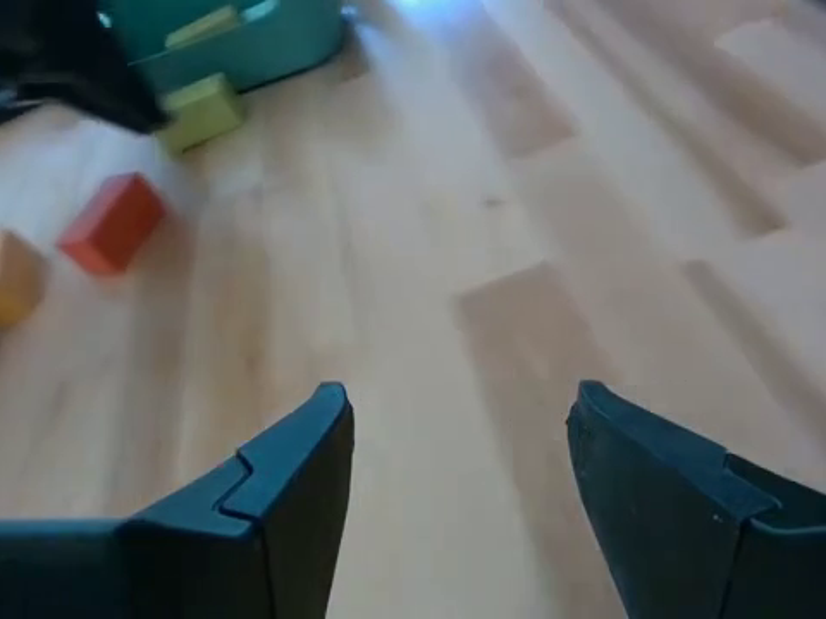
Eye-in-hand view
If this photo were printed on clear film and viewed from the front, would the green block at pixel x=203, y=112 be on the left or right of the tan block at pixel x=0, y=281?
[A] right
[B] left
A

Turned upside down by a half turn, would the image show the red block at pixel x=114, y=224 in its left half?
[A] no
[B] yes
A

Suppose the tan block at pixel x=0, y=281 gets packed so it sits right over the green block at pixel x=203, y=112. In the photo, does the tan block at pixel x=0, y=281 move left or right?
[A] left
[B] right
B

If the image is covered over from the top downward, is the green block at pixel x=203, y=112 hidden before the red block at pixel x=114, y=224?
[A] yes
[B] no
A

